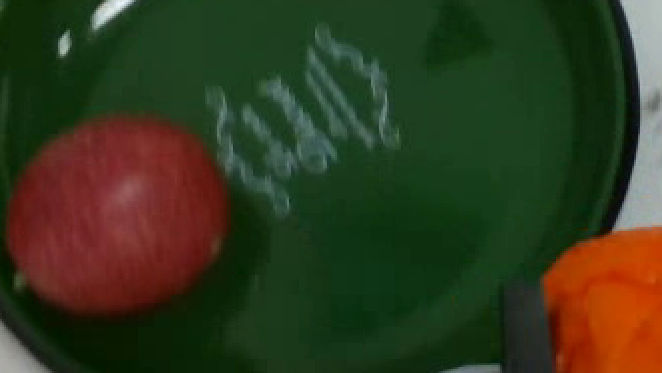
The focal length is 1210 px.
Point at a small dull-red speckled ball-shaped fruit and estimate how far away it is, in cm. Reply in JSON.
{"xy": [117, 213], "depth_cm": 35.5}
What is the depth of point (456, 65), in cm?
42.3
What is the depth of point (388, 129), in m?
0.42
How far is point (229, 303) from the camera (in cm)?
40.2
